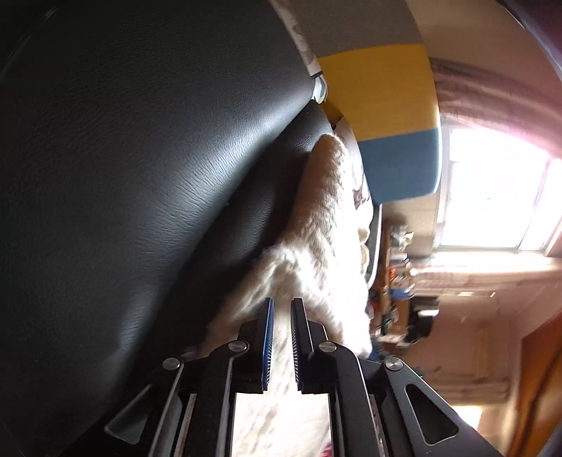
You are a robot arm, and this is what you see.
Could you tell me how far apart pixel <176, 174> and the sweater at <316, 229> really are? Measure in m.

About 0.111 m

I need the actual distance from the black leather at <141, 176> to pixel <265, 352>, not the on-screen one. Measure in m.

About 0.088 m

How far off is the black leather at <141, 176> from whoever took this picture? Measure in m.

About 0.075 m

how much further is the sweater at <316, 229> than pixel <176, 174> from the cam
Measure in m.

About 0.076 m

